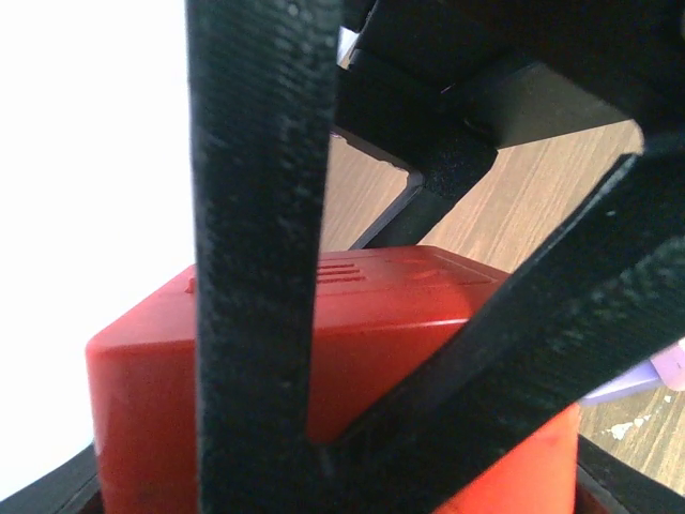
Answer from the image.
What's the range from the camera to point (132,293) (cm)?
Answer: 47.8 centimetres
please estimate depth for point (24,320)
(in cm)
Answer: 40.0 centimetres
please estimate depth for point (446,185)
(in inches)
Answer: 4.6 inches
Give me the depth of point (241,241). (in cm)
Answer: 3.4 centimetres
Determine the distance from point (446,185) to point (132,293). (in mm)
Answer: 454 millimetres
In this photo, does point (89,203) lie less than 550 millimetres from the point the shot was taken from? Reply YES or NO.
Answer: YES
